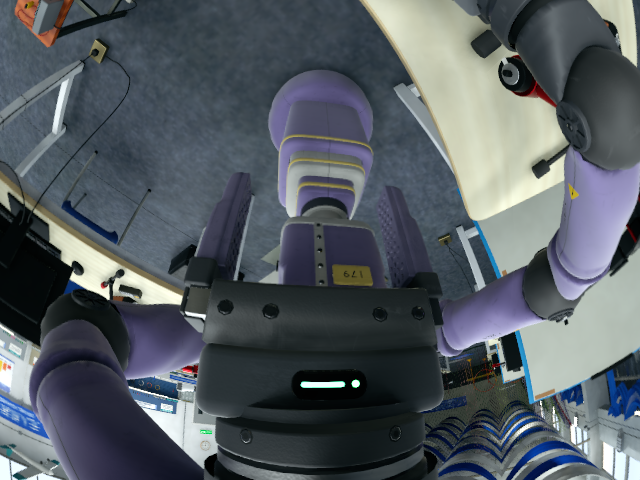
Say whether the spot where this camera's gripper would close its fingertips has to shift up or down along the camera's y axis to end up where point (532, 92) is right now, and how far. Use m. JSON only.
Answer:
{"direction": "up", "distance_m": 0.125}

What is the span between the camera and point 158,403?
4280 millimetres

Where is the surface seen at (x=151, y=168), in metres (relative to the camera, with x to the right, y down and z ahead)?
(-1.002, -0.425, 1.187)

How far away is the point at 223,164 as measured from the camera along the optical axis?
1.22m

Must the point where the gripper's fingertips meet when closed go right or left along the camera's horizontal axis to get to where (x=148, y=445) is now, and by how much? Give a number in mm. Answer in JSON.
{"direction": "left", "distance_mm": 63}

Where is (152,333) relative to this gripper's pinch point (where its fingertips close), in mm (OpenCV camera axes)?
(-145, 108, 43)

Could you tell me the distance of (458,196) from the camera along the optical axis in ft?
4.64

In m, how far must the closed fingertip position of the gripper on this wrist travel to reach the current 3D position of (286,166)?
0.56

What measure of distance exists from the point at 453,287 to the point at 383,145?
6.790 feet

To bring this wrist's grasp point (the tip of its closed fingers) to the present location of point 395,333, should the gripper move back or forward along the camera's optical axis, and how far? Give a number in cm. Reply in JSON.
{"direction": "back", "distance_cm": 6.2}

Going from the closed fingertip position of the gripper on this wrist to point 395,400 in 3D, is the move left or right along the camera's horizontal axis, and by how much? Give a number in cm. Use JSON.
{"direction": "right", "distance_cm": 2.1}

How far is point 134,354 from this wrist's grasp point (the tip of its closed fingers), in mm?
204

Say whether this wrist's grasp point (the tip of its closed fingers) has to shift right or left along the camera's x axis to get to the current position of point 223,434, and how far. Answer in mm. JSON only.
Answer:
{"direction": "left", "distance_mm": 22}

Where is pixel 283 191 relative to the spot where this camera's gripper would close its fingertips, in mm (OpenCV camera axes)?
(-108, -119, 598)

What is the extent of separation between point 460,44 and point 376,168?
1.07 metres

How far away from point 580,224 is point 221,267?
211mm

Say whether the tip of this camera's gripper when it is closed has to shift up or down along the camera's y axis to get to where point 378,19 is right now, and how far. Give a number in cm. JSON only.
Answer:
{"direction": "up", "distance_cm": 23.1}

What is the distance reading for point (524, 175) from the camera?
37.0 centimetres

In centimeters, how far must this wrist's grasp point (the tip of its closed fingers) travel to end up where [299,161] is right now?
49.0

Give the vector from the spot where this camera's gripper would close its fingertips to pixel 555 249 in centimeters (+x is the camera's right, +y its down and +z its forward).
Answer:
(22.5, 3.5, 3.0)
